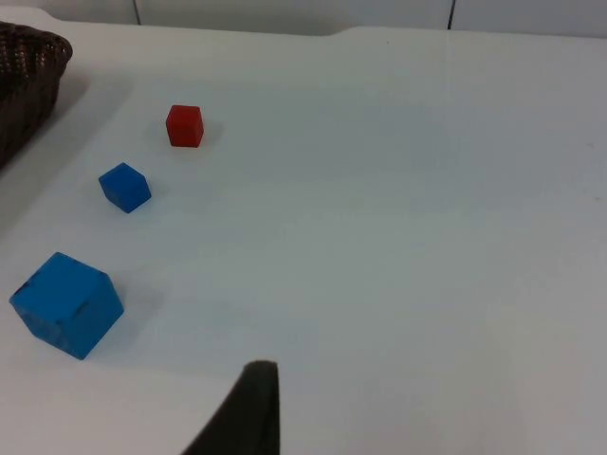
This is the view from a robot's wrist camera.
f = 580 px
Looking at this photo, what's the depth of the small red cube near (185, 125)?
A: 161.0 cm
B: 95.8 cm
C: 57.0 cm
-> C: 57.0 cm
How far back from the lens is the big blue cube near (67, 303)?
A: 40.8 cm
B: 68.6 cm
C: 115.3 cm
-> A: 40.8 cm
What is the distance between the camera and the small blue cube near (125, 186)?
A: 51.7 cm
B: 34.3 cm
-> A: 51.7 cm
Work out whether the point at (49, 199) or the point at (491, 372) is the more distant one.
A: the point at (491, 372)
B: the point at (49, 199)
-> B: the point at (49, 199)
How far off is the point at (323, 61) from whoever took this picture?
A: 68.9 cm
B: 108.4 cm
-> A: 68.9 cm
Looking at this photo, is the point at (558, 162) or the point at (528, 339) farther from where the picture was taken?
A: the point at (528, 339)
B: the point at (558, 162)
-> B: the point at (558, 162)
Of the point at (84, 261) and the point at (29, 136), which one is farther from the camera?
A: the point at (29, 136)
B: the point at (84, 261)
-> A: the point at (29, 136)
